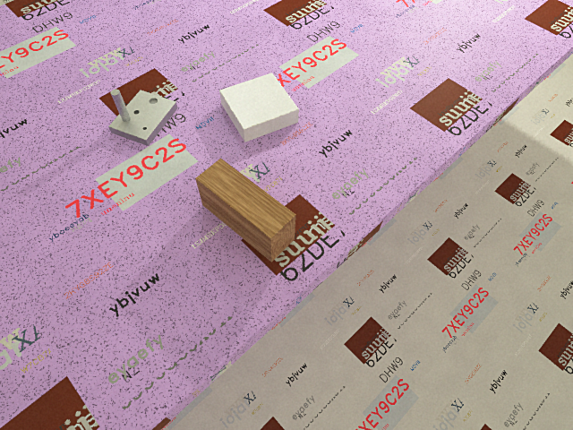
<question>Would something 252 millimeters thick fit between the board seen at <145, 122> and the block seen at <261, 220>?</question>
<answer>no</answer>
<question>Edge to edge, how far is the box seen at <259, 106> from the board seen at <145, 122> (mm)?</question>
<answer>64 millimeters</answer>
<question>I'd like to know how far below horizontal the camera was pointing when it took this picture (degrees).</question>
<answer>58°</answer>
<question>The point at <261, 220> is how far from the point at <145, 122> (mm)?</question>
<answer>257 millimeters</answer>
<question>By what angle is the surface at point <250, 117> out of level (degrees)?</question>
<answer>0°</answer>
